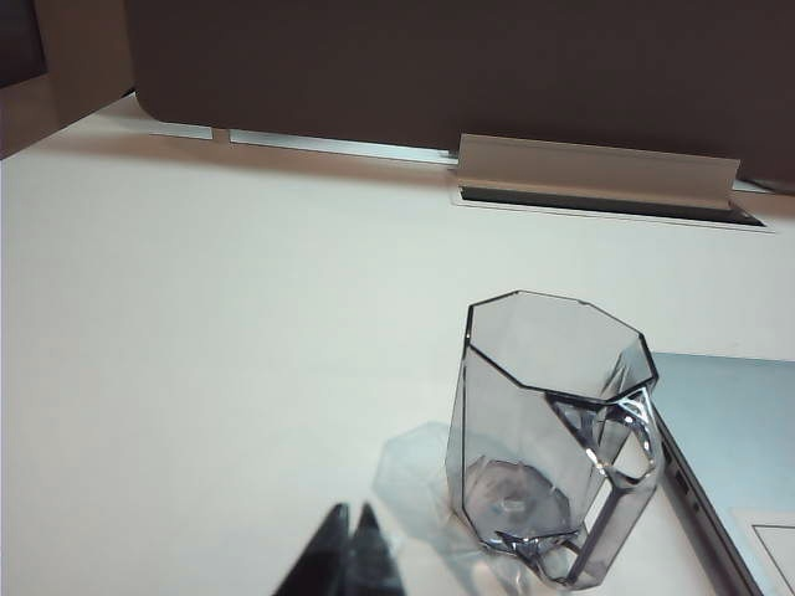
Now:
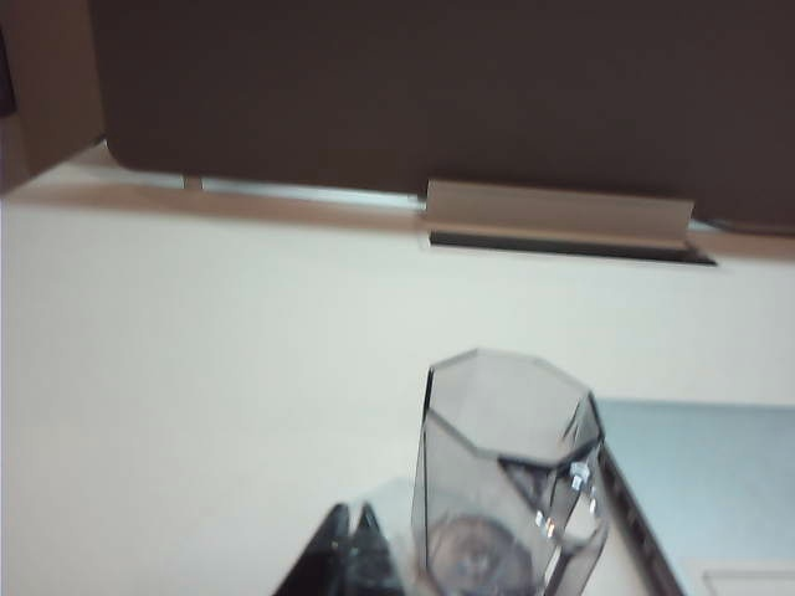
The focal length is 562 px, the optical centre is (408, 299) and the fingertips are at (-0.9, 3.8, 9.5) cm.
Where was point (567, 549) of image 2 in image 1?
[619, 485]
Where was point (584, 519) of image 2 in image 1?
[634, 459]
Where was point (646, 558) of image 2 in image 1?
[689, 507]
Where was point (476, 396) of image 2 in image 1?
[518, 335]
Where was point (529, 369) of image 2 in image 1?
[576, 309]
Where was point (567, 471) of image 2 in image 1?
[616, 410]
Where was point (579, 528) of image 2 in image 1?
[629, 467]
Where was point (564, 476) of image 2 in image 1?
[613, 416]
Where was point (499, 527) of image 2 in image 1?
[538, 471]
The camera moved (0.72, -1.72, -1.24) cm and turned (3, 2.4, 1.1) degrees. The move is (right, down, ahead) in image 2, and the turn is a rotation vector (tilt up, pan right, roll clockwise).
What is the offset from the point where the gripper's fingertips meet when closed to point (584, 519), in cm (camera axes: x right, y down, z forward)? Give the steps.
Same point in image 1: (634, 459)
Lens distortion: small
Without the rotation = (634, 459) rotated by (-3, -2.4, -1.1) degrees = (614, 484)
Parallax in y = 484 - 519 = -35 px
Pixels from centre = 484 - 299 = 185 px
Depth = (focal length * move down - pixels from centre * move ahead) / parallax = (562 * (-1.72) - 185 * (-1.24)) / (-35) = (-966.64 - (-229.4)) / (-35) = -737.24 / (-35) = 21.1 cm
Right of the camera = (x - centre x) * depth / focal length = (584 - 408) * 21.1 / 562 = 6.6 cm
Down from the camera = (y - centre y) * depth / focal length = (519 - 299) * 21.1 / 562 = 8.3 cm
Offset = (right, down, depth) - fingertips = (6.6, 8.3, 21.1) - (-0.9, 3.8, 9.5) = (7.5, 4.5, 11.6) cm
Is that point where the fingertips would close? no
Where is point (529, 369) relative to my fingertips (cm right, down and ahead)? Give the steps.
Same point in image 1: (576, 309)
Lens distortion: small
Without the rotation = (576, 309) rotated by (-3, -2.4, -1.1) degrees = (551, 335)
Parallax in y = 335 - 369 = -34 px
Pixels from centre = 335 - 299 = 36 px
Depth = (focal length * move down - pixels from centre * move ahead) / parallax = (562 * (-1.72) - 36 * (-1.24)) / (-34) = (-966.64 - (-44.64)) / (-34) = -922 / (-34) = 27.1 cm
Right of the camera = (x - centre x) * depth / focal length = (529 - 408) * 27.1 / 562 = 5.8 cm
Down from the camera = (y - centre y) * depth / focal length = (369 - 299) * 27.1 / 562 = 3.4 cm
Offset = (right, down, depth) - fingertips = (5.8, 3.4, 27.1) - (-0.9, 3.8, 9.5) = (6.7, -0.4, 17.6) cm
Is that point where the fingertips would close? no
